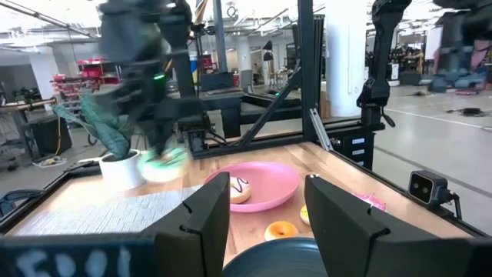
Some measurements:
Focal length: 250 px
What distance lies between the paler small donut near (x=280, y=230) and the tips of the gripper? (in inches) 11.1 in
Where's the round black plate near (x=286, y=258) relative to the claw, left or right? right
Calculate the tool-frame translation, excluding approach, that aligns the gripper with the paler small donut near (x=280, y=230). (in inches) right 1.5 in, then down 7.6 in
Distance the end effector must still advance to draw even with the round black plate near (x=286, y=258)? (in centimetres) 13.6 cm
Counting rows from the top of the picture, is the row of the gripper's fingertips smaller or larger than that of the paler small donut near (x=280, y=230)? smaller
